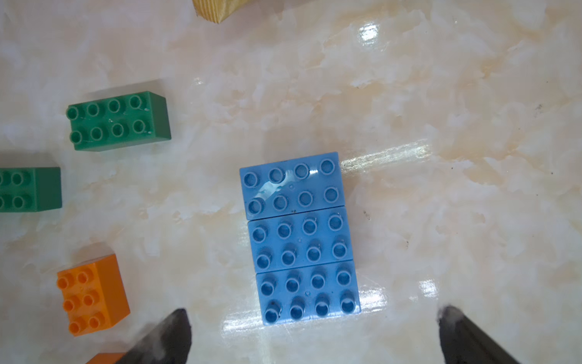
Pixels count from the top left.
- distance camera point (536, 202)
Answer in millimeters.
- 177 millimeters
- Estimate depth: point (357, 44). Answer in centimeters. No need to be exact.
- 19 centimeters
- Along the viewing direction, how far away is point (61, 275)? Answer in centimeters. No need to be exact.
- 21 centimeters
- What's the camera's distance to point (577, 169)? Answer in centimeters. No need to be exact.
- 17 centimeters
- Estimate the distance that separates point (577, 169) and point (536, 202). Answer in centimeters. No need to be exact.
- 4 centimeters
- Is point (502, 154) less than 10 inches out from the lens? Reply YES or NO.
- YES
